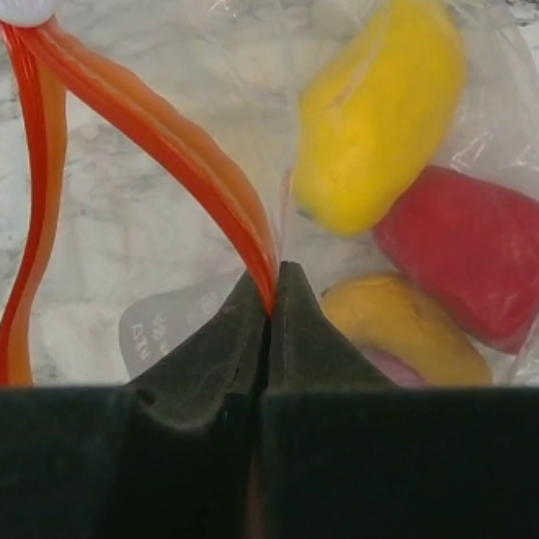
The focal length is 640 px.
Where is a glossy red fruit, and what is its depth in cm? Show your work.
Location: (471, 239)
Opposite edges: (436, 300), (524, 196)
Span in pixels = √((524 - 436)² + (300 - 196)²) = 136 px
Physical span ≈ 6.1 cm
Distance = focal length × physical span / span in pixels = 640 × 6.1 / 136 = 28.7 cm
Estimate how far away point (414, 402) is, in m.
0.033
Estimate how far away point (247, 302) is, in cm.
11.7
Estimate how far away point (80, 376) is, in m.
0.362
